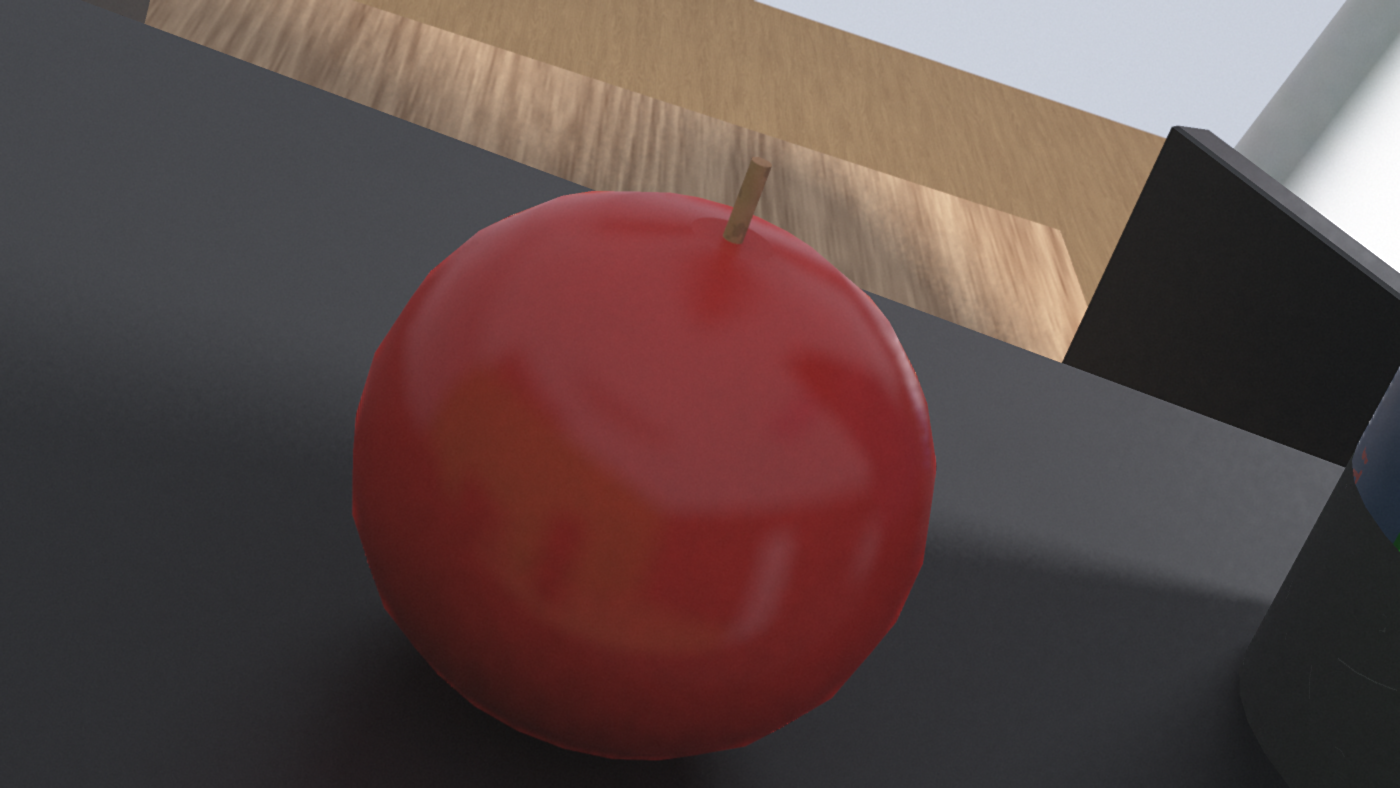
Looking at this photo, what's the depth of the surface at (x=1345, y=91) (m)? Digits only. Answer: 0.73
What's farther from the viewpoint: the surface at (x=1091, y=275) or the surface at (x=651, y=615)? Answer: surface at (x=1091, y=275)
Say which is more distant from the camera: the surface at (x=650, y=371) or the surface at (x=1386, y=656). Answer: surface at (x=1386, y=656)
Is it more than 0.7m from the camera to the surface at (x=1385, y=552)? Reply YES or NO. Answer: NO.
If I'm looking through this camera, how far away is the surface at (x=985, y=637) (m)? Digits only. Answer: 0.34
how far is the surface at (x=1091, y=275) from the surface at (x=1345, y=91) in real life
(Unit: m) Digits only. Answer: 3.36
